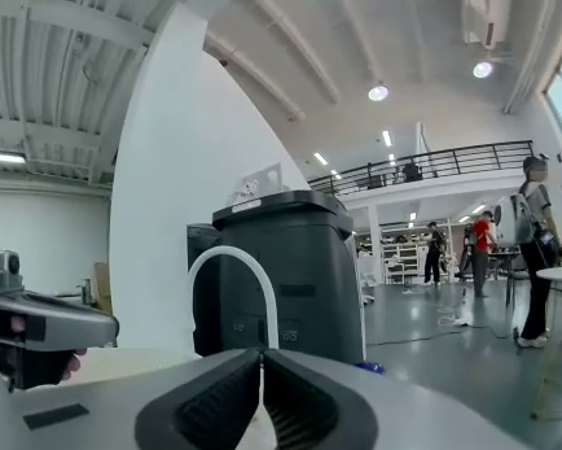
From where the picture was taken, the point at <128, 361> is about 1.1 feet away.
From the viewpoint of this photo, the point at <268, 209> is 2.2 feet away.
The camera is separated from the point at <389, 228> by 18.3 feet.
